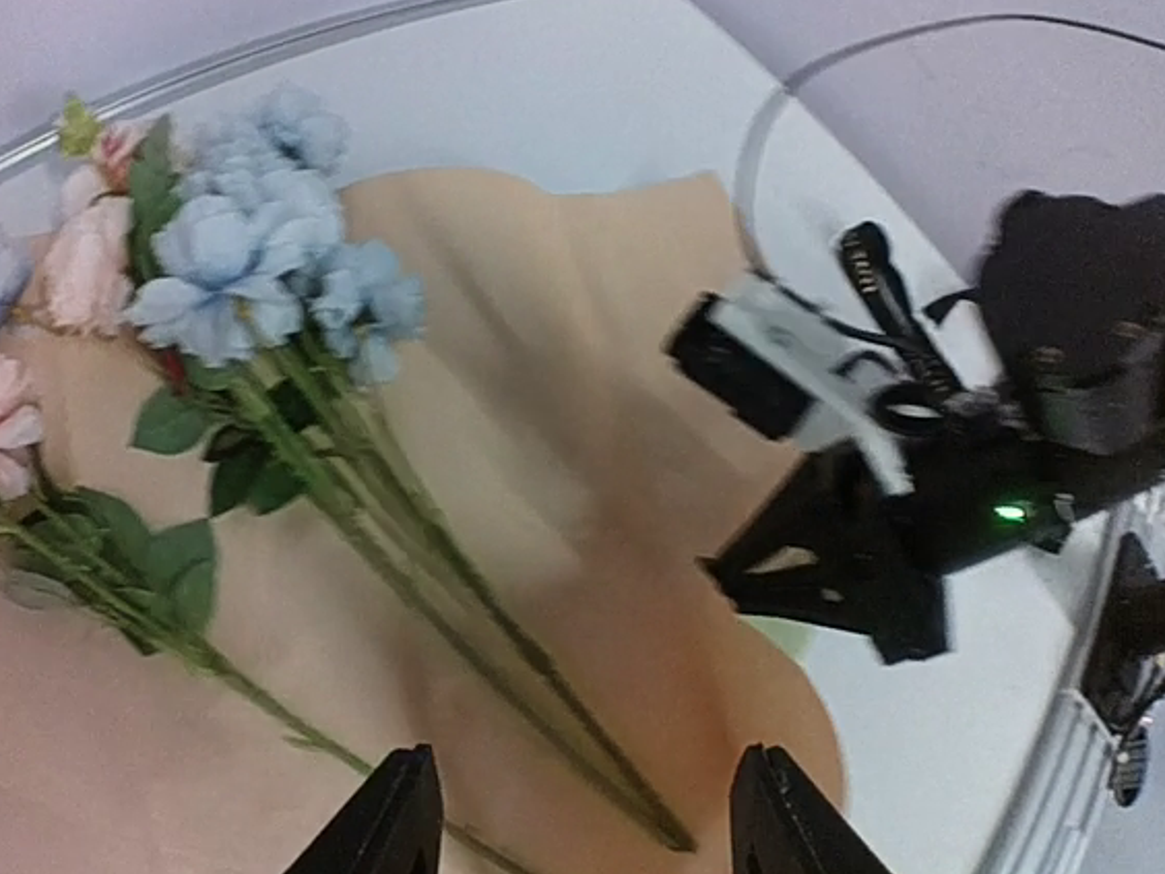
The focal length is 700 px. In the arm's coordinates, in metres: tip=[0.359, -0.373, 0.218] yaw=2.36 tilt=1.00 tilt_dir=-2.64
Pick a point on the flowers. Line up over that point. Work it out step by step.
Flowers: at (265, 279)
Spot straight below the gripper: (395, 763)
Gap right in the image ≈ -0.083 m
Gap up in the image ≈ 0.172 m
Image right, in the arm's axes = (cos(yaw), sin(yaw)) = (cos(2.36), sin(2.36)) = (-0.710, 0.704)
Image up, in the arm's axes = (-sin(yaw), cos(yaw)) = (-0.704, -0.710)
Move = gap right × image right + gap up × image up = -0.083 × (-0.710, 0.704) + 0.172 × (-0.704, -0.710) = (-0.062, -0.181) m
New position = tip + move = (0.359, -0.373) + (-0.062, -0.181) = (0.297, -0.554) m
Length of the move = √((-0.062)² + (-0.181)²) = 0.191 m
Lined up to begin with (within 0.02 m)? 0.191 ≥ 0.02, so no
